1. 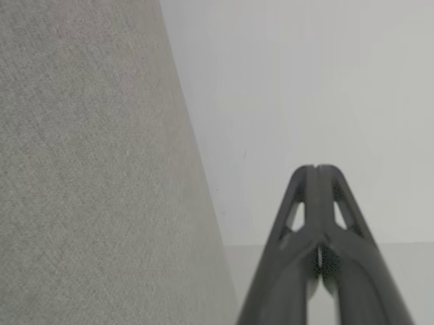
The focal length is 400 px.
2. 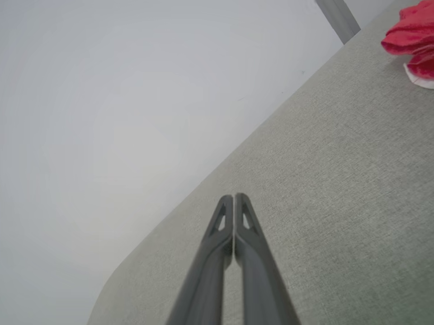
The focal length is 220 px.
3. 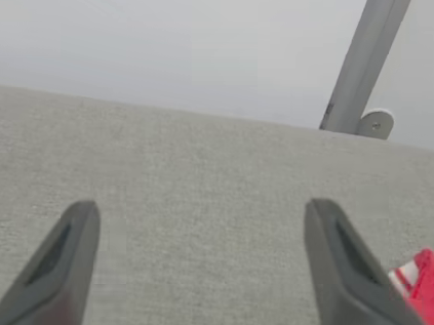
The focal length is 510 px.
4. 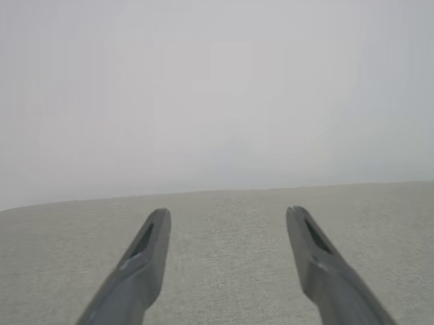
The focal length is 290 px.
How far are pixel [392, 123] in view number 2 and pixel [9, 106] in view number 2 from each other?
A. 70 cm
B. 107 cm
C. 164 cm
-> A
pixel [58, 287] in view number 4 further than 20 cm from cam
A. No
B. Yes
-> B
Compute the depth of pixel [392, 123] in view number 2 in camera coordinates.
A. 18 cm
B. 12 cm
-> A
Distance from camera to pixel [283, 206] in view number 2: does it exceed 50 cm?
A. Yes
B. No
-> B
